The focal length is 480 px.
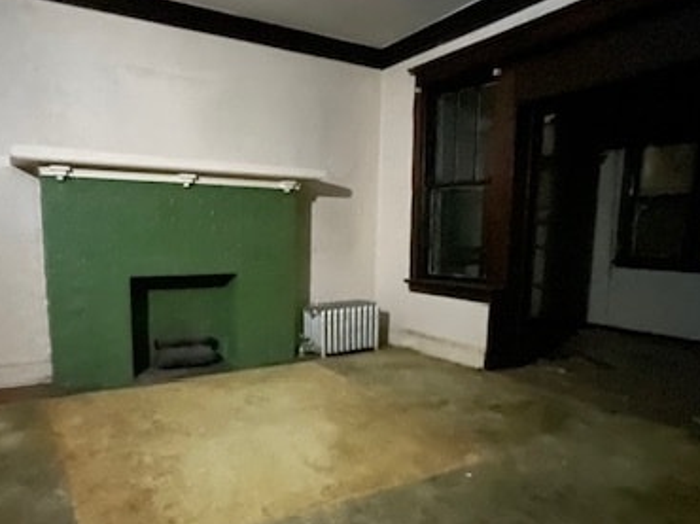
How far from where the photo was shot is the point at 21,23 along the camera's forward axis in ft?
9.32

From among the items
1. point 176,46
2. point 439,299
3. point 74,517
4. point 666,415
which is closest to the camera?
point 74,517

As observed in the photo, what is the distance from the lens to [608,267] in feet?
18.7

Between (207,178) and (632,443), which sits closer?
(632,443)

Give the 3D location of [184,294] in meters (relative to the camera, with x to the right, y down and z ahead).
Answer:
(-1.27, 0.25, 3.53)

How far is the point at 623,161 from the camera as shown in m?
5.62

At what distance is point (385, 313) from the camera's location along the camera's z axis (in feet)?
14.8

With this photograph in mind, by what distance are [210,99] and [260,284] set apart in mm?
1410

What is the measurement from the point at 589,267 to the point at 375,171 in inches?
113

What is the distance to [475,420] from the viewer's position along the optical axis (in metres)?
2.63

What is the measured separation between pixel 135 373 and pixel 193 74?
218 centimetres

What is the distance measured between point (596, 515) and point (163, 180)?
9.61 ft

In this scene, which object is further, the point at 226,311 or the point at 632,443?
the point at 226,311

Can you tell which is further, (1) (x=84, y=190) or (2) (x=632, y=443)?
(1) (x=84, y=190)

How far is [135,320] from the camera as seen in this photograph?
3.34 meters

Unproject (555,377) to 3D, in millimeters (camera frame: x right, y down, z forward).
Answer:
(1407, 831, 3545)

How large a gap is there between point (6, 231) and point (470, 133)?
3426mm

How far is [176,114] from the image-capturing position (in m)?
3.42

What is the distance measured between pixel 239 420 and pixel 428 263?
2333 millimetres

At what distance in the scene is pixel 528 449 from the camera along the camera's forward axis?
231 cm

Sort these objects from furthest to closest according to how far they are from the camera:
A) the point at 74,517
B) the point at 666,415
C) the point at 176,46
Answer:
the point at 176,46 → the point at 666,415 → the point at 74,517

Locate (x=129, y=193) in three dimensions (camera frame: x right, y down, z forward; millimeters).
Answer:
(-1457, -438, 3048)

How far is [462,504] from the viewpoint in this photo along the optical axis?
179 centimetres
